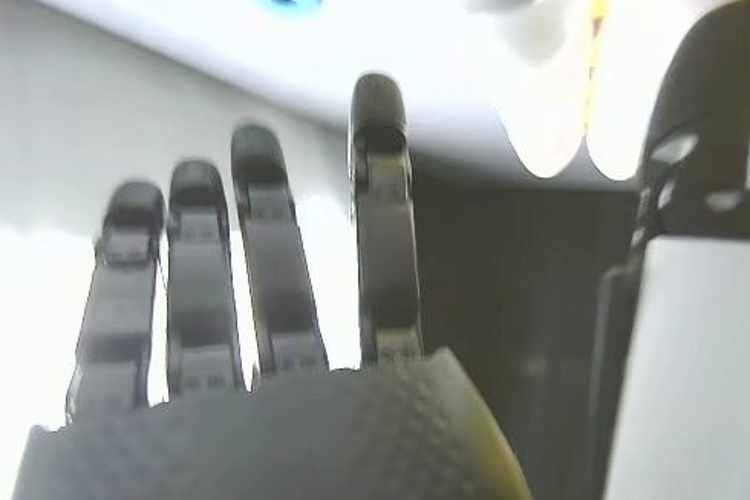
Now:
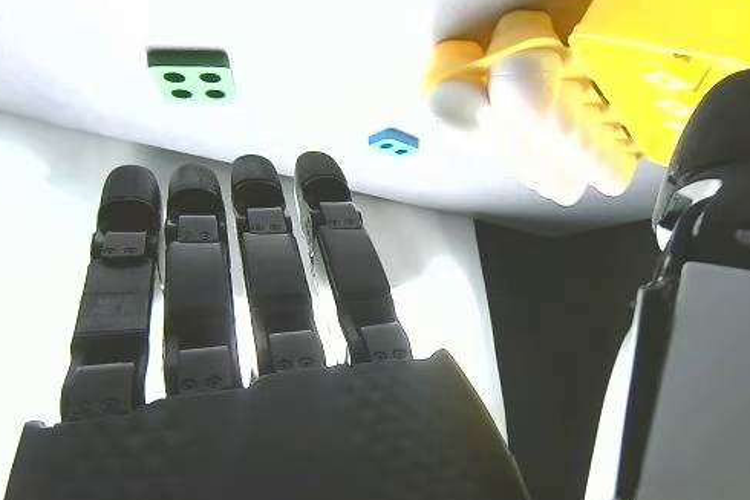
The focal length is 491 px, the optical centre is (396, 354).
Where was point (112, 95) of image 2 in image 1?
out of view
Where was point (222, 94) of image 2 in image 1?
out of view
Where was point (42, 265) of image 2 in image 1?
out of view
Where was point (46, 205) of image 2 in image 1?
out of view
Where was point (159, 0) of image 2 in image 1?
out of view
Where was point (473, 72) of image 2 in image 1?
out of view
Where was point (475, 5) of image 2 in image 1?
out of view
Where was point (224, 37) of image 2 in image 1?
out of view
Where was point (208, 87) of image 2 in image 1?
out of view
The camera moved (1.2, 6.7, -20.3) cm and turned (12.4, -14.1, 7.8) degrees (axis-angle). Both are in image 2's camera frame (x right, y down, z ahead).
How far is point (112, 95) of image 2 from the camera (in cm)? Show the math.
In image 1: out of view, so can't triangulate
Depth by eye ~ 31.2 cm
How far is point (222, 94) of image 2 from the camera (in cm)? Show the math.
In image 1: out of view, so can't triangulate
Depth by eye ~ 30.7 cm
